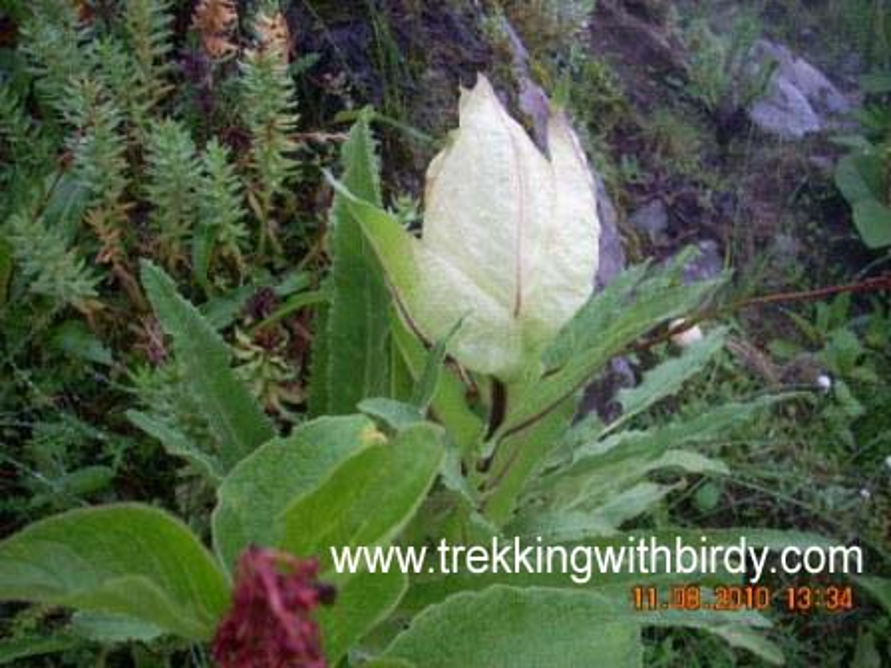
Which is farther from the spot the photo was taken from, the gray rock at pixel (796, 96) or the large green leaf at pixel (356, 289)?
That would be the gray rock.
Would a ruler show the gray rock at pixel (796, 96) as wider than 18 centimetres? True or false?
False.
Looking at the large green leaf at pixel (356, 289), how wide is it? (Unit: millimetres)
About 34 millimetres.
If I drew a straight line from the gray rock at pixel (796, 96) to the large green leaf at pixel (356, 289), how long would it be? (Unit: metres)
Roughly 1.28 metres in a straight line.
